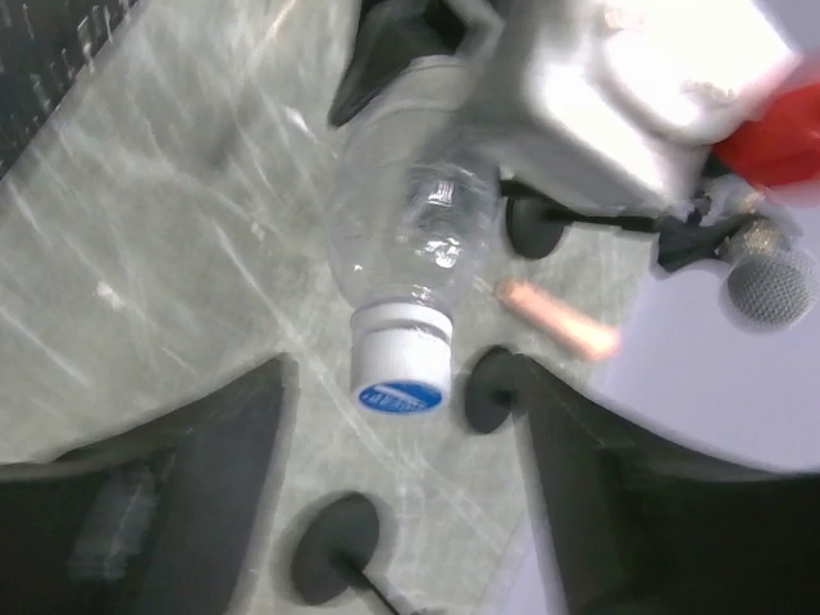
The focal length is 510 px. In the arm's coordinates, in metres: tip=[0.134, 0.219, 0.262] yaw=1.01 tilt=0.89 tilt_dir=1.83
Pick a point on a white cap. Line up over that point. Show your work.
White cap: pixel (400, 355)
Spot straight below the gripper: (401, 367)
Offset right in the picture ≈ -0.002 m
Offset up in the picture ≈ 0.005 m
Picture right, in the arm's axes = (cos(yaw), sin(yaw)) = (cos(1.01), sin(1.01)) = (0.532, 0.847)
Picture up, in the arm's axes = (-sin(yaw), cos(yaw)) = (-0.847, 0.532)
Move = offset right * picture right + offset up * picture up = -0.002 * (0.532, 0.847) + 0.005 * (-0.847, 0.532) = (-0.005, 0.001) m
Goal = tip + move = (0.134, 0.219) + (-0.005, 0.001) = (0.129, 0.220) m
Length of the move = sqrt((-0.005)^2 + 0.001^2) = 0.005 m
Lined up to begin with (within 0.02 m)? 0.005 < 0.02, so yes
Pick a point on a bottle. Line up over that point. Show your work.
Bottle: pixel (414, 208)
Spot straight below the gripper: (401, 367)
Offset right in the picture ≈ 0.023 m
Offset up in the picture ≈ 0.044 m
Picture right, in the arm's axes = (cos(yaw), sin(yaw)) = (cos(1.01), sin(1.01)) = (0.532, 0.847)
Picture up, in the arm's axes = (-sin(yaw), cos(yaw)) = (-0.847, 0.532)
Move = offset right * picture right + offset up * picture up = 0.023 * (0.532, 0.847) + 0.044 * (-0.847, 0.532) = (-0.025, 0.043) m
Goal = tip + move = (0.134, 0.219) + (-0.025, 0.043) = (0.109, 0.262) m
Length of the move = sqrt((-0.025)^2 + 0.043^2) = 0.050 m
Lined up to begin with (within 0.02 m)? 0.050 >= 0.02, so no
